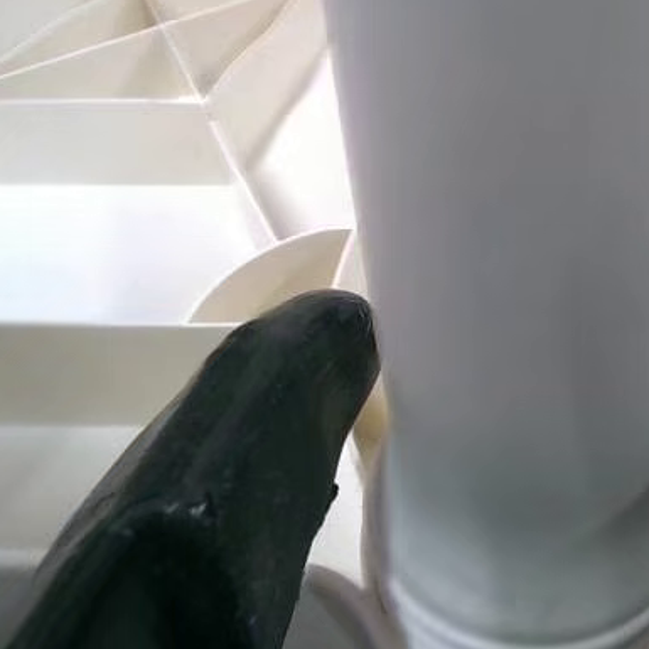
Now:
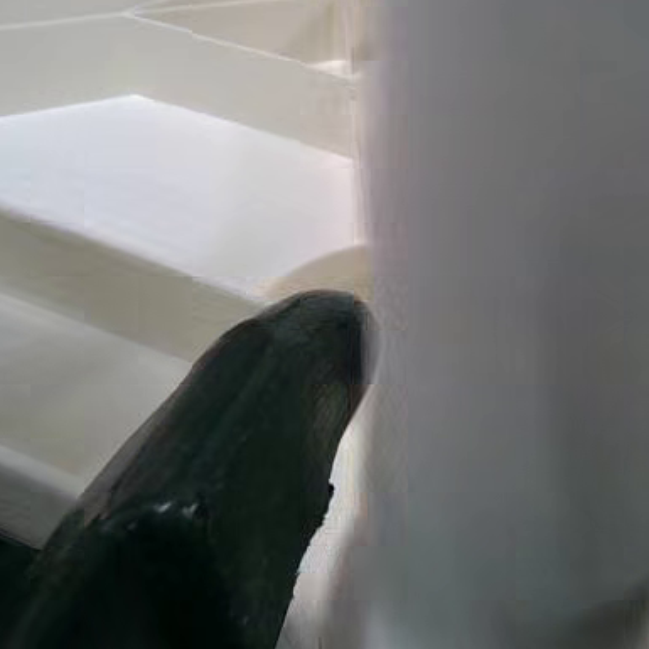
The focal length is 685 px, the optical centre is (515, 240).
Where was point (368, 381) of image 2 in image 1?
moved
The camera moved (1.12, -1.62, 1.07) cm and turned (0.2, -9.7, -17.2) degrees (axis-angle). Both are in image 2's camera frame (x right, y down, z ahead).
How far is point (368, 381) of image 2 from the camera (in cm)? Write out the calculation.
Same point in image 1: it moved, so can't triangulate
Depth ≈ 7.8 cm
